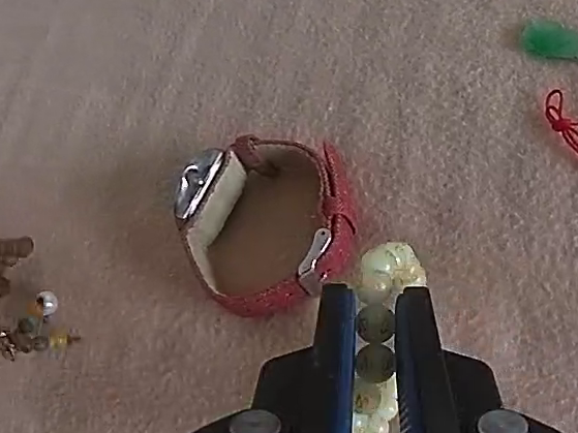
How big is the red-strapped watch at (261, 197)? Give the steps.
True size ~ 5.9 cm
Edge pixels: (241, 137), (296, 304)
Size in the image = sqrt((296 - 241)**2 + (304 - 137)**2) = 176 px
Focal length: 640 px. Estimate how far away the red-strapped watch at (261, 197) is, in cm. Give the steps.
Distance from the camera = focal length * true size / size in the image = 640 * 5.9 / 176 = 21.5 cm
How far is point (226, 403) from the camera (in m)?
0.186
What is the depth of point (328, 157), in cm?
20.7
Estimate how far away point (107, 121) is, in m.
0.257
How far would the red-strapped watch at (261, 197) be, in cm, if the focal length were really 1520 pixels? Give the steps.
Distance from the camera = focal length * true size / size in the image = 1520 * 5.9 / 176 = 51.0 cm
